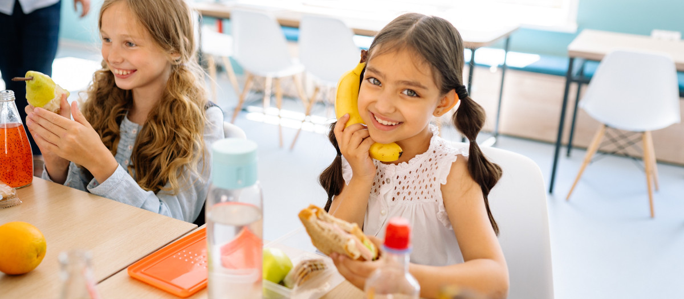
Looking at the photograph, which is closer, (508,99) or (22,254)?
(22,254)

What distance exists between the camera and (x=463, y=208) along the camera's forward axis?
1.10 metres

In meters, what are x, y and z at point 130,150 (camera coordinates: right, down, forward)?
(-0.57, 0.00, 1.47)

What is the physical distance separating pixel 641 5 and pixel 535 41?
72 centimetres

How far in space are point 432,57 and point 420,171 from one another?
10.3 inches

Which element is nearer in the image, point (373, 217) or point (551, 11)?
point (373, 217)

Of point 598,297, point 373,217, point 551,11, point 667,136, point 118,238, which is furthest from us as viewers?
point 551,11

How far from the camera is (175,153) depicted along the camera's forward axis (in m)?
1.39

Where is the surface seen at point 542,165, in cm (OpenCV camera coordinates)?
(121, 10, 333)

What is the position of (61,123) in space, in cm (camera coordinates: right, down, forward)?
(-57, -5, 111)

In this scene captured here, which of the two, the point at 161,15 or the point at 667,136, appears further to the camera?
the point at 667,136

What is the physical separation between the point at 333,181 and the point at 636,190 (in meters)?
2.38

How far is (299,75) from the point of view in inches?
178

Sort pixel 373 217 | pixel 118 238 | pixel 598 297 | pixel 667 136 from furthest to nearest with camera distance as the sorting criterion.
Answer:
1. pixel 667 136
2. pixel 598 297
3. pixel 373 217
4. pixel 118 238

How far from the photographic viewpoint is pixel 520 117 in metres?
3.78

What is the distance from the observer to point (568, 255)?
7.84 ft

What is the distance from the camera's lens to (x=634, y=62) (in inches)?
100

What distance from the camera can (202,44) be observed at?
11.4 feet

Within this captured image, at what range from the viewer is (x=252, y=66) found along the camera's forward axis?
135 inches

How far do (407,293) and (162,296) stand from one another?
1.36ft

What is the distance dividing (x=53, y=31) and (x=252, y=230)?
7.01 feet

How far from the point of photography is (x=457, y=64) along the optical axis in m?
1.15

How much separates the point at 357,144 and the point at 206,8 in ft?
9.00
